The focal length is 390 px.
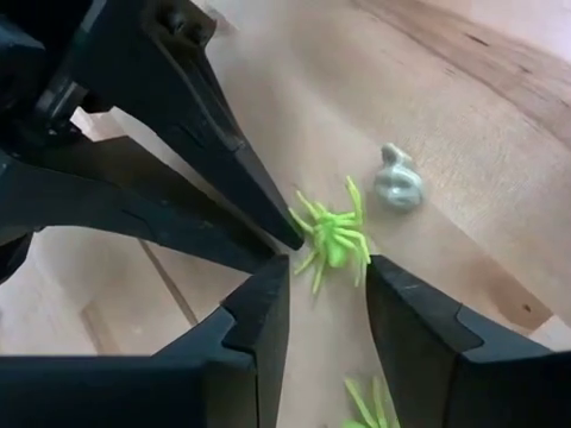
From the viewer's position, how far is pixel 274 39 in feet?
0.470

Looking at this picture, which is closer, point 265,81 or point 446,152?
point 446,152

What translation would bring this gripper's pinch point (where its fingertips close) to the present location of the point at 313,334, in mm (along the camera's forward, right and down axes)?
(9, -6, 19)

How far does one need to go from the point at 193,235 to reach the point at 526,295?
0.091 meters

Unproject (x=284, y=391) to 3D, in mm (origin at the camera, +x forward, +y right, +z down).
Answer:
(119, 0, 55)

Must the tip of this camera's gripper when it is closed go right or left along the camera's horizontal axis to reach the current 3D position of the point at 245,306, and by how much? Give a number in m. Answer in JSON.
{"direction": "left", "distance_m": 0.022}

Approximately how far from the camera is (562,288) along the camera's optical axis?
9.2 cm

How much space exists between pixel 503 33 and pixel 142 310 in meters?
0.153

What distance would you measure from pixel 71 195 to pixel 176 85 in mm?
40

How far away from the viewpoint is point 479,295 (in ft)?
0.327

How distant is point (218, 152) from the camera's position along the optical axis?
4.07 inches

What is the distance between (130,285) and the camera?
0.155 meters

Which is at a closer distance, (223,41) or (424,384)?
(424,384)

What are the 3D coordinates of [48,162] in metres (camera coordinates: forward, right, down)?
(0.097, -0.059, -0.013)

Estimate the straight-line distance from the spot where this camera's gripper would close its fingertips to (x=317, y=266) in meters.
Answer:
0.013

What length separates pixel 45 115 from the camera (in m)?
0.100

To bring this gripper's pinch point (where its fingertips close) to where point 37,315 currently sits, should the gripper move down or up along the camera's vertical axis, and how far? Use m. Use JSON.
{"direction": "down", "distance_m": 0.028}

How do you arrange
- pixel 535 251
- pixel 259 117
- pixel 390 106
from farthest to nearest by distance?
pixel 259 117 > pixel 390 106 > pixel 535 251

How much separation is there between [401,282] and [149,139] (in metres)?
0.124

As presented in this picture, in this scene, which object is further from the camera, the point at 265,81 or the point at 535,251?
the point at 265,81

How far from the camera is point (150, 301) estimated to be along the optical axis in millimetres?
149

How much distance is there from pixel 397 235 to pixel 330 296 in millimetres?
27

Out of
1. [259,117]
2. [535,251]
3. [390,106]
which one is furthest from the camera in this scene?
[259,117]

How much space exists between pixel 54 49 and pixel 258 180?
0.194 feet

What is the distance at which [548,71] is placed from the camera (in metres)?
0.100

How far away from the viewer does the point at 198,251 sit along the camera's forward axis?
116 millimetres

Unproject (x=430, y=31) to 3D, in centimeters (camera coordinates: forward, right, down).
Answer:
(11.7, 4.5, -5.7)
